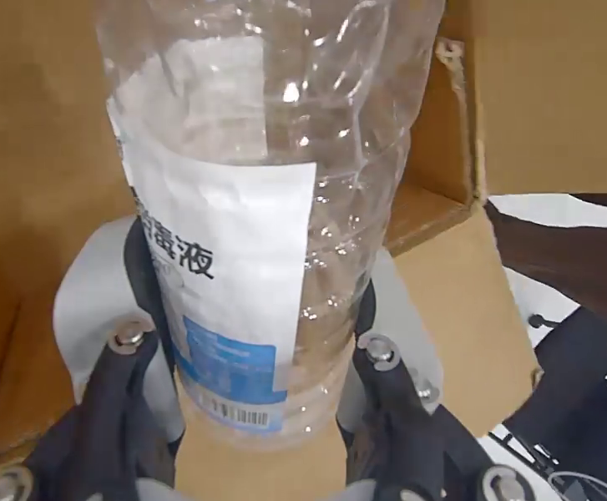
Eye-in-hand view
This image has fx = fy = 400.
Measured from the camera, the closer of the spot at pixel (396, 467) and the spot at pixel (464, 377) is the spot at pixel (396, 467).
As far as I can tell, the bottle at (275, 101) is 6.2 centimetres from the camera.
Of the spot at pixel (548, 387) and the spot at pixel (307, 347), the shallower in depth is the spot at pixel (307, 347).
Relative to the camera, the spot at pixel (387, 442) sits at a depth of 7.6 centimetres.
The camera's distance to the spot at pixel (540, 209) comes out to 119.1 centimetres.
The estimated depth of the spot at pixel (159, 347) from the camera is 8.7 centimetres.
